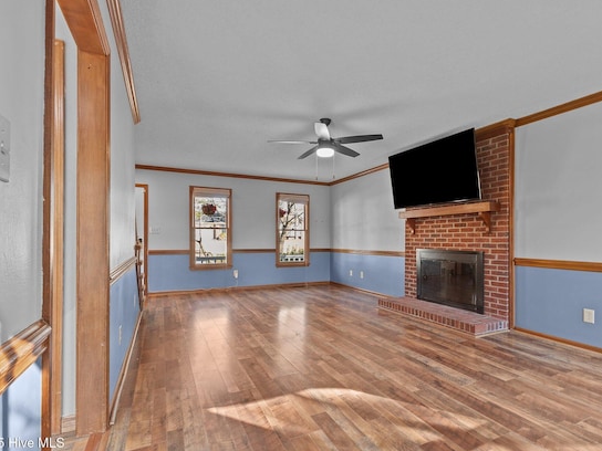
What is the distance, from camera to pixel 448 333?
3.62 meters

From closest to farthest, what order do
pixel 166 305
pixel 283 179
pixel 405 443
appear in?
pixel 405 443
pixel 166 305
pixel 283 179

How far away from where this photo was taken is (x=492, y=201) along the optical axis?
3.81 meters

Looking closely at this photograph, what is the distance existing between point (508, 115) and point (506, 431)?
3.10 meters

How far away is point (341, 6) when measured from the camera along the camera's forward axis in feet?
6.44

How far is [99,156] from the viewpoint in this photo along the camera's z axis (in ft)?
6.21

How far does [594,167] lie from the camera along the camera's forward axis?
119 inches

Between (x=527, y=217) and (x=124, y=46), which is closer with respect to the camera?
(x=124, y=46)

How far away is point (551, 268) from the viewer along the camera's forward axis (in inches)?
132

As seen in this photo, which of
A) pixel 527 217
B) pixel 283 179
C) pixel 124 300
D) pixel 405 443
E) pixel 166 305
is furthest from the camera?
pixel 283 179

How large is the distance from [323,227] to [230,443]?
19.7ft

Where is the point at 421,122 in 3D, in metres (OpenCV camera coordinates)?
(1.36, -1.17, 3.81)

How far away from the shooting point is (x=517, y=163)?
3698mm

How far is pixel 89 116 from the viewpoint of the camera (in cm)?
189

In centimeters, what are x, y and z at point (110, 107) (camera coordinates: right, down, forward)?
(-107, -66, 200)

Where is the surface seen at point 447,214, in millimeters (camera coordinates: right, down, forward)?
(1950, -139, 4452)

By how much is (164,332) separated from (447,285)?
354 centimetres

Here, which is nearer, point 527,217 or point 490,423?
point 490,423

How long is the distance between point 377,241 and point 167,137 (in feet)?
12.3

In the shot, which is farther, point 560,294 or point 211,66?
point 560,294

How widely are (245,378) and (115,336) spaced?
939 mm

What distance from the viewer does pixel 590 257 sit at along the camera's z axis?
3048mm

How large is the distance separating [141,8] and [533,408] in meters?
3.36
